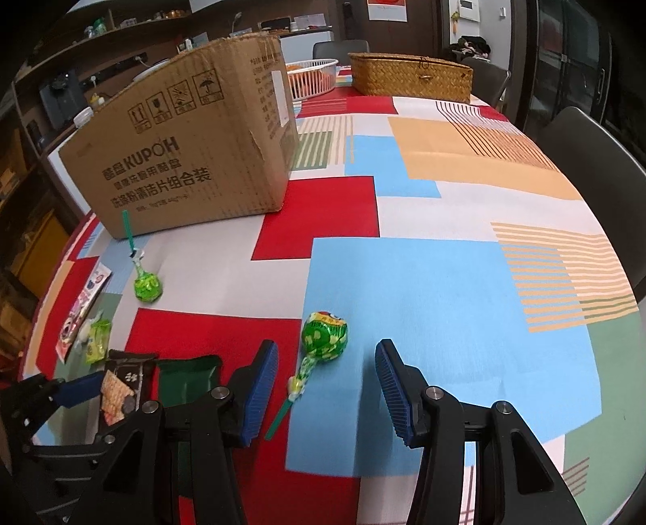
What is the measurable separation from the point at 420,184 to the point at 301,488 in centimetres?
25.4

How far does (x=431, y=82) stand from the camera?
0.36 metres

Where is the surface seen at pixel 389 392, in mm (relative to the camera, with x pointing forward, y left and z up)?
(94, -26, -48)

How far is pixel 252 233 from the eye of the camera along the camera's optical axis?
0.20 meters

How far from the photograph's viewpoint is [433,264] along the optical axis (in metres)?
0.16

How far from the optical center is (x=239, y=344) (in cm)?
14.6

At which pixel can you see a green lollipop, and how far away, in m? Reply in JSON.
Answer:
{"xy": [325, 333], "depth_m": 0.119}

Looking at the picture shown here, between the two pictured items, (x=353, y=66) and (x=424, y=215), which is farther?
(x=353, y=66)

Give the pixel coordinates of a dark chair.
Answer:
(598, 162)

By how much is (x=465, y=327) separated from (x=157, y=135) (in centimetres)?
25.2

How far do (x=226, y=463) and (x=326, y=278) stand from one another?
0.13 m

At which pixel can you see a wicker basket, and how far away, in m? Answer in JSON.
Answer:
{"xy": [408, 75], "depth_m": 0.354}

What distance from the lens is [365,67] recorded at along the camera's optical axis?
13.85 inches

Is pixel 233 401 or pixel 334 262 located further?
pixel 334 262

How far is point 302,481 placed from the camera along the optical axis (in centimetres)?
9.6

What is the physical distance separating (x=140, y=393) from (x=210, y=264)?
0.12 meters

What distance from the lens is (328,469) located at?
0.325ft

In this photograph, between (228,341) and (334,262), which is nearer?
(228,341)

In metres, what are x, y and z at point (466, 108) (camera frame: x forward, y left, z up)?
(0.345, -0.273, 0.332)

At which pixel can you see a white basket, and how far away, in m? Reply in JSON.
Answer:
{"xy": [311, 77], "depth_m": 0.391}

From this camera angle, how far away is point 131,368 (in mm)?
125
